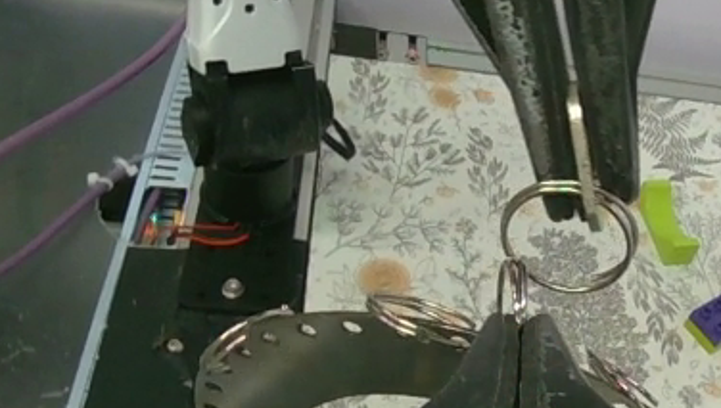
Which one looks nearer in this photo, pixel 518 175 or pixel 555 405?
pixel 555 405

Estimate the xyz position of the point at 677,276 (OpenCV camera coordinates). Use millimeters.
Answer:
(259, 60, 645)

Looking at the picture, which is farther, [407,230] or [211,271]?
[407,230]

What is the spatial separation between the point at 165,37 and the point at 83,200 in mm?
194

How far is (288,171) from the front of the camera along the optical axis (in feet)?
2.02

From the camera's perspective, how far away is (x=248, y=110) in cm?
53.5

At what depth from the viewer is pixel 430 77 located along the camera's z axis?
786 mm

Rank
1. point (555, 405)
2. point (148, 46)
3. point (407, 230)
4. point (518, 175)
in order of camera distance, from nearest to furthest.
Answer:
point (555, 405) → point (407, 230) → point (518, 175) → point (148, 46)

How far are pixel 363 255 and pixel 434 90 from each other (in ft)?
0.69

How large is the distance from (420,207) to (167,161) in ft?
0.65

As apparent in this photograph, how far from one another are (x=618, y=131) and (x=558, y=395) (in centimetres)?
5.0

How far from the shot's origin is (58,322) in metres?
0.58

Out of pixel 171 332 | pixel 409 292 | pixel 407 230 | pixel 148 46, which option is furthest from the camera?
pixel 148 46

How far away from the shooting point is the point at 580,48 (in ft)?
0.42

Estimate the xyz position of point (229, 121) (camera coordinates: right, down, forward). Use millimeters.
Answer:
(-77, -50, 534)

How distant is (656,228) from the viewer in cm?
66.6

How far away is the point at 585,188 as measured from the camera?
0.13 m

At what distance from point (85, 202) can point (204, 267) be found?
0.11 metres

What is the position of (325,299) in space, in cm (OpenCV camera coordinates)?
(-2.3, 6.8, 60.3)

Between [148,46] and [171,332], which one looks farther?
[148,46]

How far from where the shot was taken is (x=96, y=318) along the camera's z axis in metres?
0.58

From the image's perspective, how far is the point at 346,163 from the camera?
27.52 inches
